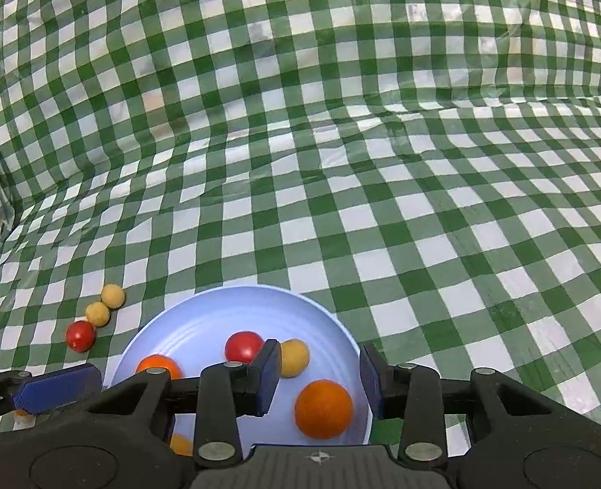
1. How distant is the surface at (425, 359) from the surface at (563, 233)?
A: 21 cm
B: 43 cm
A
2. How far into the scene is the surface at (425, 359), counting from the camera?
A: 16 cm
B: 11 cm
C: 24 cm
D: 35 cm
C
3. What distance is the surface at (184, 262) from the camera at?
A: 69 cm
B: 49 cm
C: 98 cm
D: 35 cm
D
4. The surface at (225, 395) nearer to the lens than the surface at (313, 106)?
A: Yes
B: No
A
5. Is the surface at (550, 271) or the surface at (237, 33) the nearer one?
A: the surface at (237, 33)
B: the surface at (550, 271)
B
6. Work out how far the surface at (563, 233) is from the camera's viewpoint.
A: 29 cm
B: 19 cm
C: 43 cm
A
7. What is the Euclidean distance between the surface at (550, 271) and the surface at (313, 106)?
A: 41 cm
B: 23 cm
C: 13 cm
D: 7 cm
A
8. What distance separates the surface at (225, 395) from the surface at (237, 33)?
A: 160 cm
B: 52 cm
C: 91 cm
B
